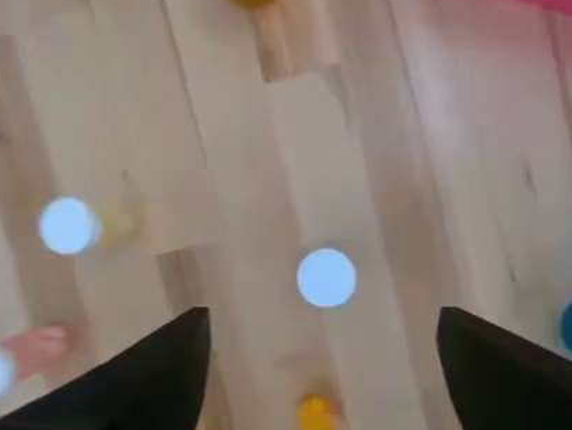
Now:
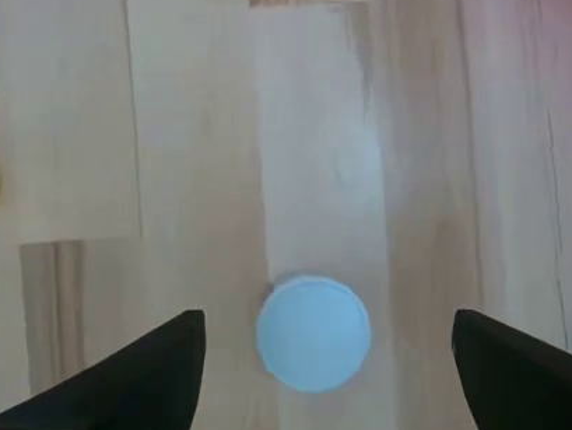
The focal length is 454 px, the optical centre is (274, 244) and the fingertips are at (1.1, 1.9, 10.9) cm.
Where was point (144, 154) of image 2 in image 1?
[218, 189]
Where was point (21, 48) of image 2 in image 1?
[135, 137]
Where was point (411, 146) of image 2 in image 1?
[384, 151]
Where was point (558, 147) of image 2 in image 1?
[485, 132]
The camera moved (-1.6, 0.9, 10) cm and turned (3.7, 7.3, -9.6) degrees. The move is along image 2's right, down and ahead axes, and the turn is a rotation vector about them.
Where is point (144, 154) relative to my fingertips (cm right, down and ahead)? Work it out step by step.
In image 1: (218, 189)
Lens distortion: small
With the camera's turn undone = (218, 189) rotated by (-3.7, -7.3, 9.6) degrees = (167, 204)
Disparity in y = 204 - 154 = 50 px
Pixels from centre = 204 - 244 = -40 px
Depth = (focal length × move down - pixels from centre × move ahead) / disparity = (454 × 0.9 - (-40) × 10) / 50 = (408.6 - (-400)) / 50 = 808.6 / 50 = 16.2 cm
Right of the camera = (x - centre x) × depth / focal length = (144 - 274) × 16.2 / 454 = -4.6 cm
Down from the camera = (y - centre y) × depth / focal length = (154 - 244) × 16.2 / 454 = -3.2 cm
Offset = (right, down, depth) - fingertips = (-4.6, -3.2, 16.2) - (1.1, 1.9, 10.9) = (-5.7, -5.1, 5.3) cm
Between the fingers? no
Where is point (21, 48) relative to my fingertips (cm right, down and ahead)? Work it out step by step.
In image 1: (135, 137)
Lens distortion: small
With the camera's turn undone = (135, 137) rotated by (-3.7, -7.3, 9.6) degrees = (90, 136)
Disparity in y = 136 - 48 = 88 px
Pixels from centre = 136 - 244 = -108 px
Depth = (focal length × move down - pixels from centre × move ahead) / disparity = (454 × 0.9 - (-108) × 10) / 88 = (408.6 - (-1080)) / 88 = 1488.6 / 88 = 16.9 cm
Right of the camera = (x - centre x) × depth / focal length = (21 - 274) × 16.9 / 454 = -9.4 cm
Down from the camera = (y - centre y) × depth / focal length = (48 - 244) × 16.9 / 454 = -7.3 cm
Offset = (right, down, depth) - fingertips = (-9.4, -7.3, 16.9) - (1.1, 1.9, 10.9) = (-10.5, -9.2, 6.0) cm
Between the fingers? no
